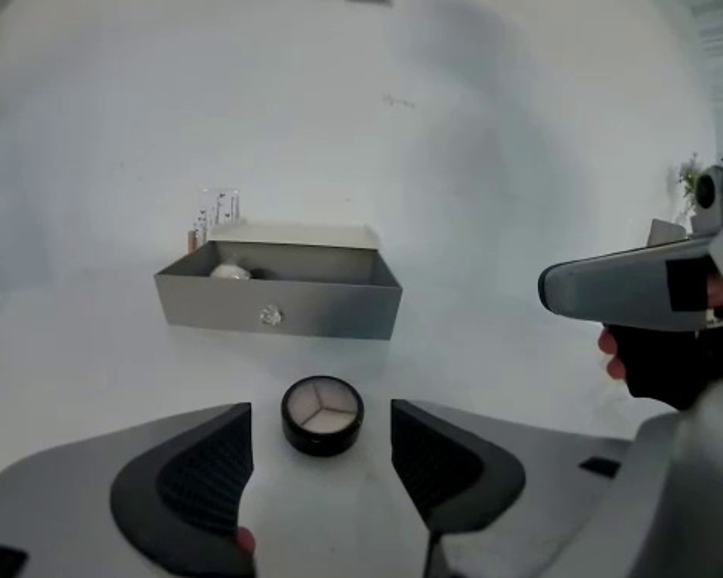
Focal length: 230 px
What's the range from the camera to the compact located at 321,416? ~0.12 m
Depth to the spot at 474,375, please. ~0.20 m
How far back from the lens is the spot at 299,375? ~0.17 m
